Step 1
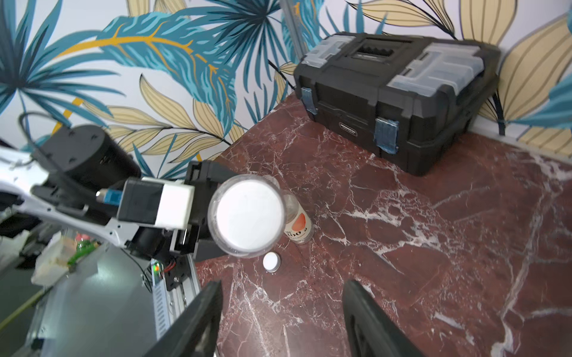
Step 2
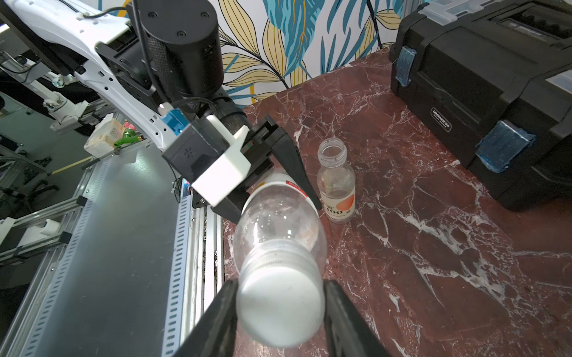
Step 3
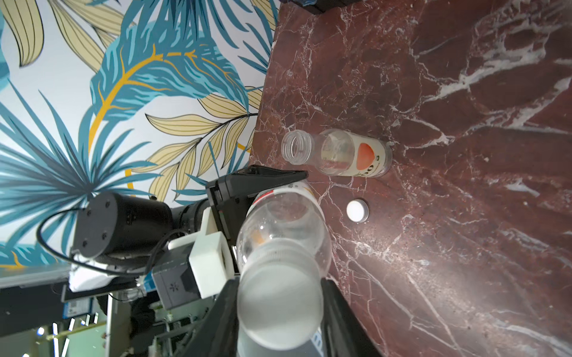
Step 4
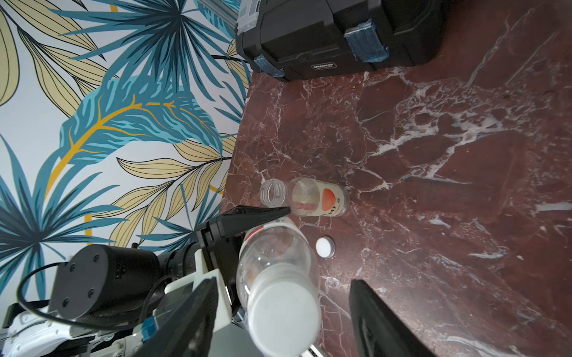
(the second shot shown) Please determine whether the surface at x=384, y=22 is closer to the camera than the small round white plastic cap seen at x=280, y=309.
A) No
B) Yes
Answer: A) No
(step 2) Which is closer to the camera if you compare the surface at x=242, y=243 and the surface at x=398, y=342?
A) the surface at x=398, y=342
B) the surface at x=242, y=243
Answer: B) the surface at x=242, y=243
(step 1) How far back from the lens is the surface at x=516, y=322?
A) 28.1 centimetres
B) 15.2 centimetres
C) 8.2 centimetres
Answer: A) 28.1 centimetres
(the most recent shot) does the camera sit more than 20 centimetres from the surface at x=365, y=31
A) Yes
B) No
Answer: A) Yes
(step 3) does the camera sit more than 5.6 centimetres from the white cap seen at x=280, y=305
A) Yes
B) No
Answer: A) Yes
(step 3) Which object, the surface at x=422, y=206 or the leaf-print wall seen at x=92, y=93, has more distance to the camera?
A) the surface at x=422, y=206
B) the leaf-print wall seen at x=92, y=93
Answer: B) the leaf-print wall seen at x=92, y=93
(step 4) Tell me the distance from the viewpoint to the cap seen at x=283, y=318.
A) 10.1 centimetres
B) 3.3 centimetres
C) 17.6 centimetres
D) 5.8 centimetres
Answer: A) 10.1 centimetres
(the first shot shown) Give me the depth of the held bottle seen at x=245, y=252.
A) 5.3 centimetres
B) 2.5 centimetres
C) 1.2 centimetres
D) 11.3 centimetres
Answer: D) 11.3 centimetres
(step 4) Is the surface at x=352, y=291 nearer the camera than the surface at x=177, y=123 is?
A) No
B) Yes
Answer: B) Yes
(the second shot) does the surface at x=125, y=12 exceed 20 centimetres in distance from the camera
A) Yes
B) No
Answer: A) Yes
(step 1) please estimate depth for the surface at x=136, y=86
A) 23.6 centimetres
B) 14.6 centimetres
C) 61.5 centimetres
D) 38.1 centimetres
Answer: C) 61.5 centimetres
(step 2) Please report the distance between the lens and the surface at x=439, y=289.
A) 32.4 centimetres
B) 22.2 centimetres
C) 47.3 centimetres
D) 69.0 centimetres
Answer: A) 32.4 centimetres
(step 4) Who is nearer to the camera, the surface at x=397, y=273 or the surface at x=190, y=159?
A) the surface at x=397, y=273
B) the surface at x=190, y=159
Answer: A) the surface at x=397, y=273
